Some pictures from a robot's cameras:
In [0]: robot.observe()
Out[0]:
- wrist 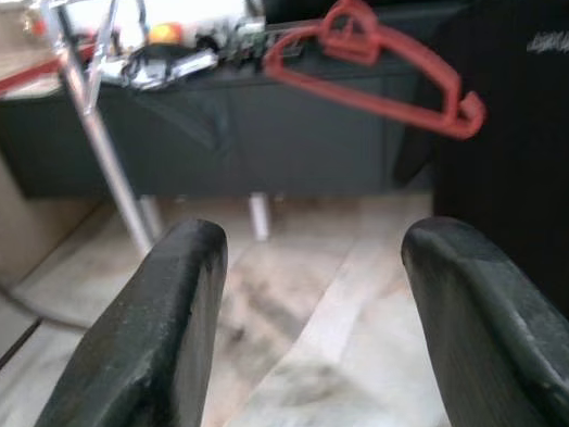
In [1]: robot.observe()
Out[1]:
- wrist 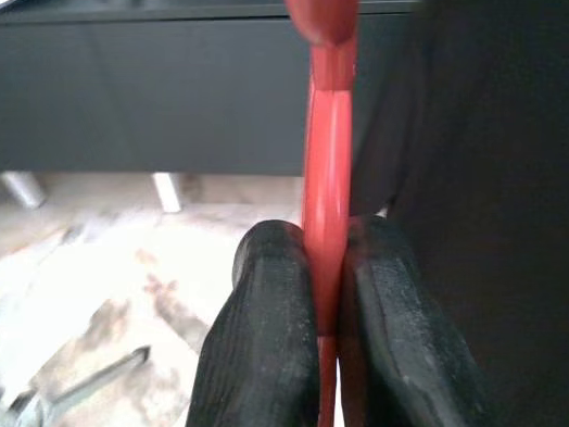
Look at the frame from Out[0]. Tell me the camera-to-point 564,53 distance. 51.1 cm
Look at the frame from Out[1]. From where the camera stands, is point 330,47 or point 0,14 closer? Point 330,47
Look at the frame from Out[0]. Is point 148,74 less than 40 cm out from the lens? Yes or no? No
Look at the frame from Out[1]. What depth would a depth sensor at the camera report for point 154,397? 83.1 cm
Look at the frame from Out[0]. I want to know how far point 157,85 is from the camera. 107.7 cm
